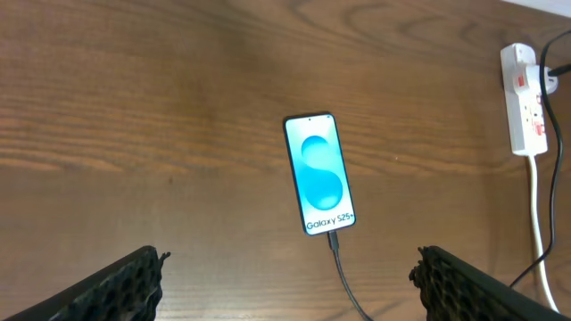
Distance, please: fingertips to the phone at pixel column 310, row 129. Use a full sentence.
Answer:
From the end effector fingertips to the phone at pixel column 310, row 129 it is 12.2 inches.
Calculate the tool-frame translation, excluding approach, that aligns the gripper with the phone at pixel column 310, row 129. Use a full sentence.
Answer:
The gripper should go 1.2 inches to the right and 2.5 inches down.
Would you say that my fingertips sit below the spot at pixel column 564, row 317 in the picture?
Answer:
No.
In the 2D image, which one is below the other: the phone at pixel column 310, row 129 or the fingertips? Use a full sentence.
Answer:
In the 2D image, the fingertips are below the phone at pixel column 310, row 129.
